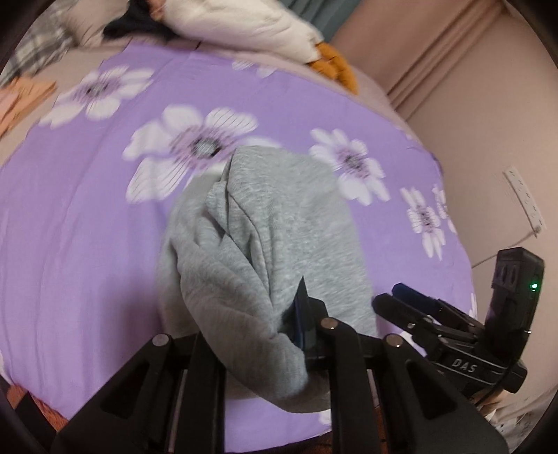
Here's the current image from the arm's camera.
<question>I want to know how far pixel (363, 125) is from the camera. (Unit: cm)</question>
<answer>Pixel (363, 125) sits about 57.8 centimeters away.</answer>
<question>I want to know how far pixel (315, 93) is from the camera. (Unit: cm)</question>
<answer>Pixel (315, 93) sits about 52.3 centimeters away.</answer>
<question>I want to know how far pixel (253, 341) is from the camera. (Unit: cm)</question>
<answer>Pixel (253, 341) sits about 6.7 centimeters away.</answer>
